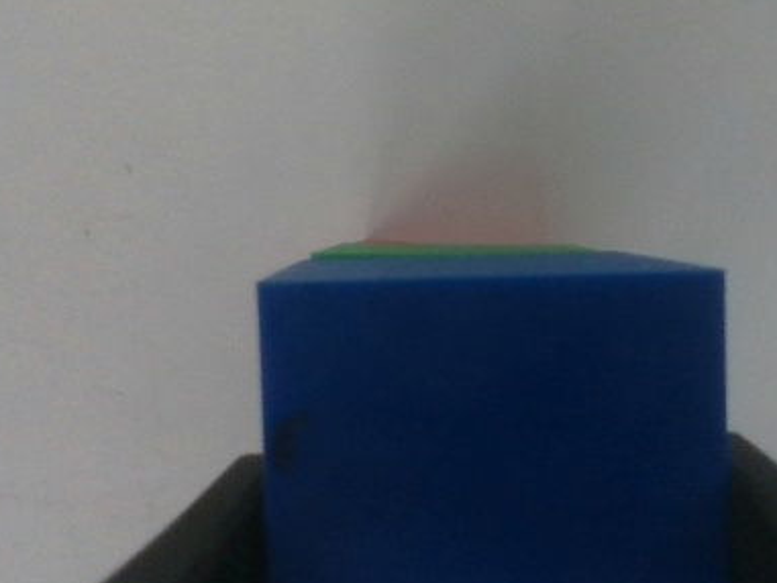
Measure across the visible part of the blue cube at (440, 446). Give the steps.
Physical size ~ 5.2 cm
Endpoints: (266, 446), (724, 446)
Size in pixels = 724 - 266 = 458 px
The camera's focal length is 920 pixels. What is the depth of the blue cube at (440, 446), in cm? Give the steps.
Depth = focal length * physical size / size in pixels = 920 * 5.2 / 458 = 10.4 cm
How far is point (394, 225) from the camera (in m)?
0.250
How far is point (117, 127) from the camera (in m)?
0.247
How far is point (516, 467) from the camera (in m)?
0.105
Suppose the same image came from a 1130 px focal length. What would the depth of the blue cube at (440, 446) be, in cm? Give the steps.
Depth = focal length * physical size / size in pixels = 1130 * 5.2 / 458 = 12.8 cm
